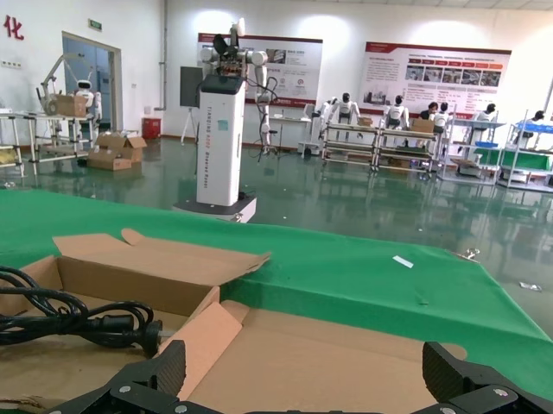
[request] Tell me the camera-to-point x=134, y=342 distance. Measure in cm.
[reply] around 37.8 cm
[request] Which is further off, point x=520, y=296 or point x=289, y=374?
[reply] point x=520, y=296
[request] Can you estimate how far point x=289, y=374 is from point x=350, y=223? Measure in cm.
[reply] around 310.6 cm
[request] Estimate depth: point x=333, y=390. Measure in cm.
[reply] around 33.7 cm
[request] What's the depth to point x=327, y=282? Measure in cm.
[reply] around 57.0 cm
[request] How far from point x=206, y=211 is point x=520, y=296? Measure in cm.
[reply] around 225.4 cm
